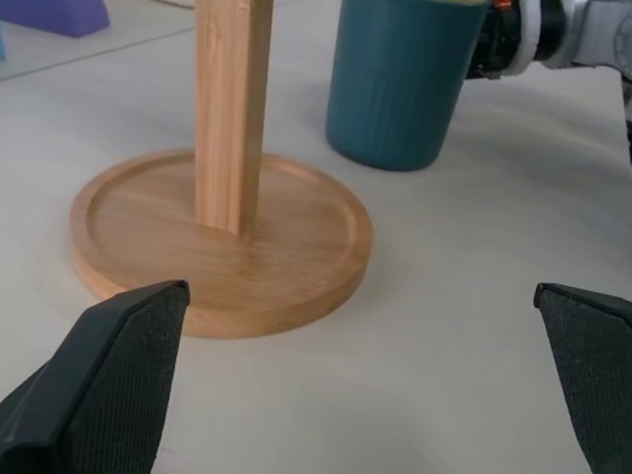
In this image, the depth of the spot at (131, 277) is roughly 0.18 meters.
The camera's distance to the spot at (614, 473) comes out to 0.08 meters.
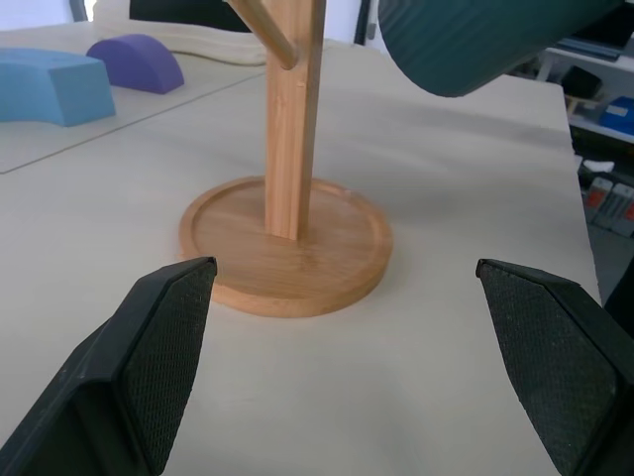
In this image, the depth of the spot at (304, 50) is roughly 0.17 meters.
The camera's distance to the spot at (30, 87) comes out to 0.33 meters.
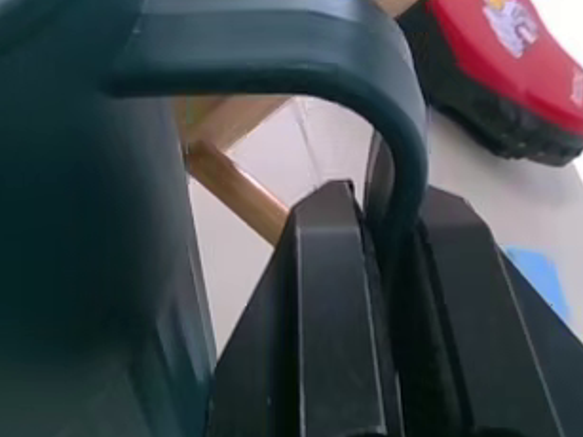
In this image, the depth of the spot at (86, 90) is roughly 0.06 meters.
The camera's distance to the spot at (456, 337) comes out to 0.07 meters.
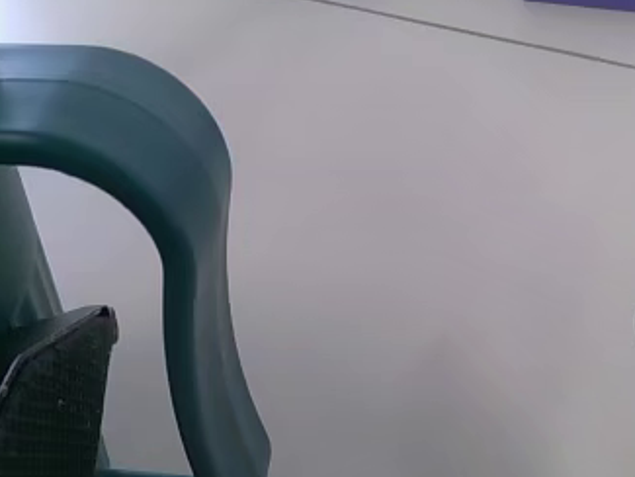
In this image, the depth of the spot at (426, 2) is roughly 0.31 meters.
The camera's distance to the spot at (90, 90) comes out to 0.08 meters.
